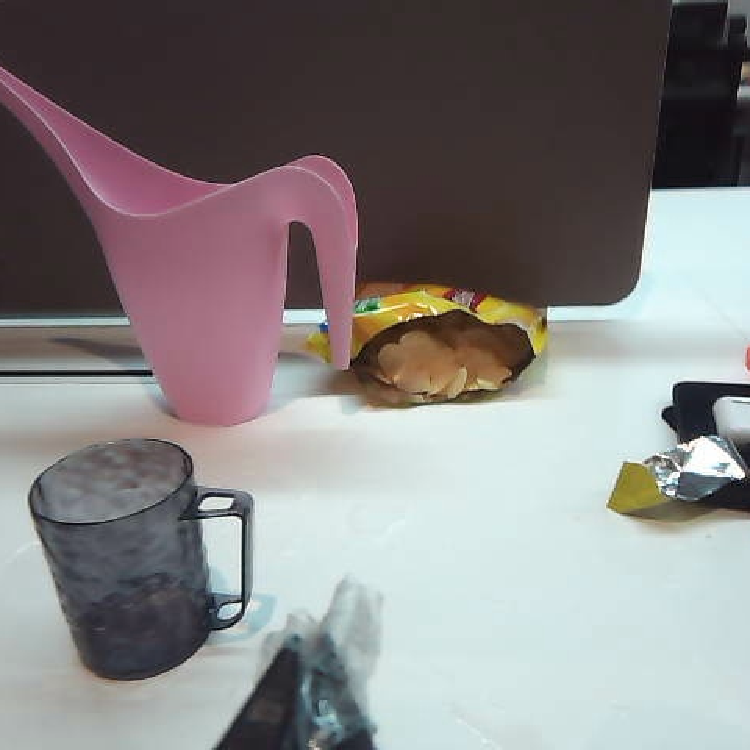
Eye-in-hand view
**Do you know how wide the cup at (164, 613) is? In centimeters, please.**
9.6

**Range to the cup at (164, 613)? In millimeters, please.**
351

